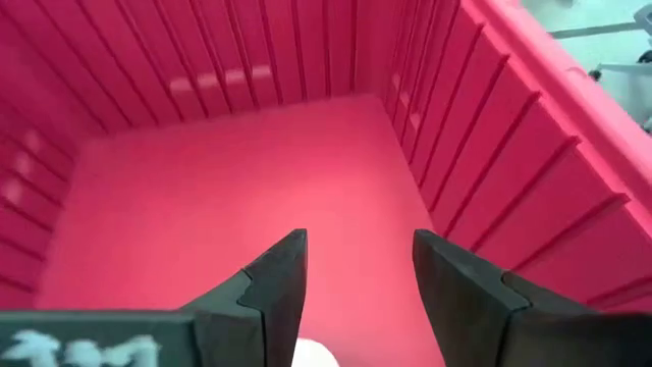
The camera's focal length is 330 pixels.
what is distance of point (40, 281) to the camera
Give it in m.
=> I'd say 0.31m.
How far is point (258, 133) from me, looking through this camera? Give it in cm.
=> Its depth is about 41cm.
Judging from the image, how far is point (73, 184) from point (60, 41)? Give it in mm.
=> Approximately 155mm.
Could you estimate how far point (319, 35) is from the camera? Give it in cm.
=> The depth is 35cm.
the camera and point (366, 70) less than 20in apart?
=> yes
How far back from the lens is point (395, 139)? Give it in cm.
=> That's 39cm.
